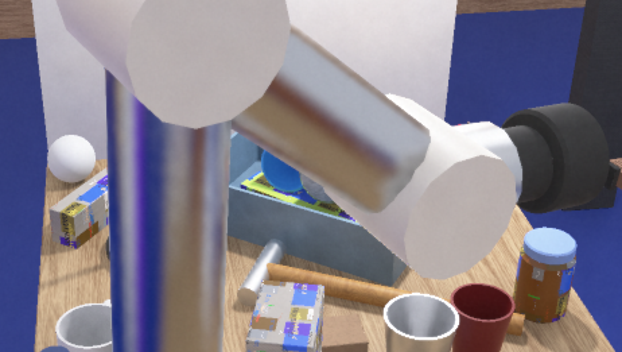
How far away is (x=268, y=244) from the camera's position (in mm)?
1320

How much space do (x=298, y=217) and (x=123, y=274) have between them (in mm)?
664

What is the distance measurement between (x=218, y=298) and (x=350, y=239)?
616 millimetres

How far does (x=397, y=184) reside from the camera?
71.2cm

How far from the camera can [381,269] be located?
50.69 inches

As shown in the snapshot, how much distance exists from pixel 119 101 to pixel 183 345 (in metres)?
0.174

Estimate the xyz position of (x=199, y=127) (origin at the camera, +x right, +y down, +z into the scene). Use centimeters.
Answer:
(-6.2, -2.7, 58.4)

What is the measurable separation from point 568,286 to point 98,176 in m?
0.626

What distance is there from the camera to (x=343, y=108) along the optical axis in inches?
25.94

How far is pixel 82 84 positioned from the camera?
1.659m

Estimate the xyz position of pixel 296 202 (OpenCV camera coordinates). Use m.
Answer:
(-0.019, 0.035, 1.373)

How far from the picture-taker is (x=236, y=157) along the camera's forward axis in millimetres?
1484

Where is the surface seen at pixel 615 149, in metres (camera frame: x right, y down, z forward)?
(0.795, -0.070, 2.756)

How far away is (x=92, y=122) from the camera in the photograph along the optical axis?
1.695m

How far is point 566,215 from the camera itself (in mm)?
2817

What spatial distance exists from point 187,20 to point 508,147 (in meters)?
0.318

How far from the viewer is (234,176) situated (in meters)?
1.495
